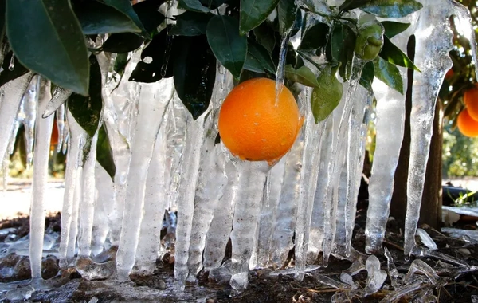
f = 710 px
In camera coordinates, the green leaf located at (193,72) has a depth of 24 inches.
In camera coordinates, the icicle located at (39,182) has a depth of 31 inches.
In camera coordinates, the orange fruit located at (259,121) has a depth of 24 inches.
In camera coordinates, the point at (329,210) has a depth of 35 inches.
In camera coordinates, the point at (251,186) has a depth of 31 inches.
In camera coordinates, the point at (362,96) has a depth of 34 inches.
